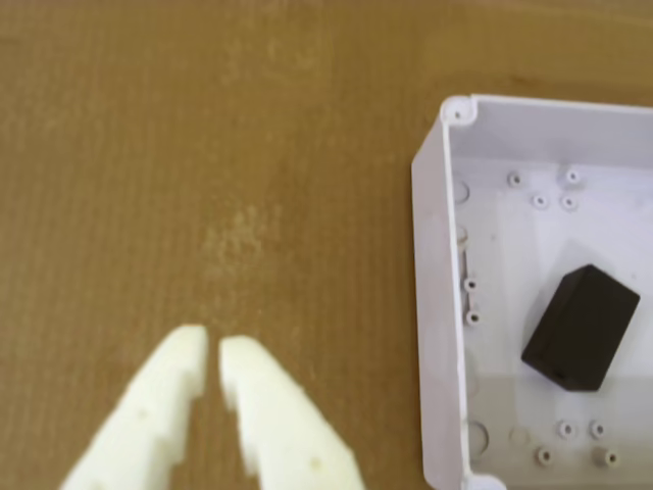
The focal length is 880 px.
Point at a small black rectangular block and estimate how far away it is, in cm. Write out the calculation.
Location: (582, 327)
Endpoints: (554, 382), (611, 277)
Apparent size = √((611 − 554)² + (382 − 277)²) = 119 px
Physical size ≈ 3.4 cm
Distance = focal length × physical size ÷ apparent size = 880 × 3.4 ÷ 119 = 25.1 cm
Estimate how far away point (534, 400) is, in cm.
25.4
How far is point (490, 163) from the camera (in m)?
0.262
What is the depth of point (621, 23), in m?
0.280
